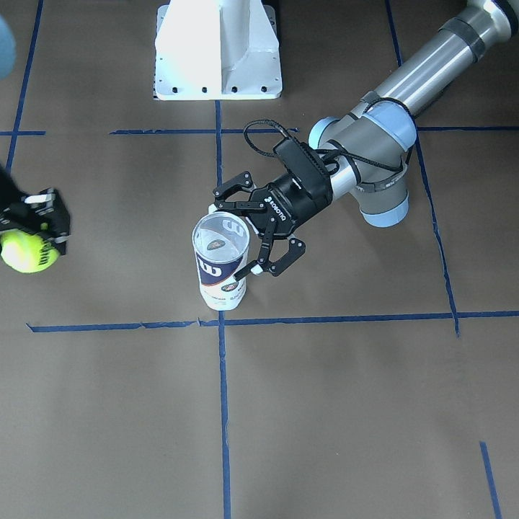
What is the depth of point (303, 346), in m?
0.823
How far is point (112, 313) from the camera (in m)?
0.836
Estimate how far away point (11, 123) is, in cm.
98.0
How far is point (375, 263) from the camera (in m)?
0.890
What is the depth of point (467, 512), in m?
0.725
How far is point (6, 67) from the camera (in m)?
0.548
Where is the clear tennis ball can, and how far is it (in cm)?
(221, 239), 74.7 cm
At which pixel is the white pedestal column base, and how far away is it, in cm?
(205, 50), 99.8 cm
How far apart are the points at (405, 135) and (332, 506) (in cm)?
53.9
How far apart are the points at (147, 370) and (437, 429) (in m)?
0.467
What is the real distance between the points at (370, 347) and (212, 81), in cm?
61.2
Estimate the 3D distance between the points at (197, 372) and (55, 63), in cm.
72.5
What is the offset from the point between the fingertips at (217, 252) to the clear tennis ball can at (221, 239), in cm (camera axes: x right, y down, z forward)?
0.2, -2.1, 5.6
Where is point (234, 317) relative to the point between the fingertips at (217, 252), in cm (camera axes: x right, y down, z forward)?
1.8, 10.6, 14.8
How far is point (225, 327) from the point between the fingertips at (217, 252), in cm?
18.7
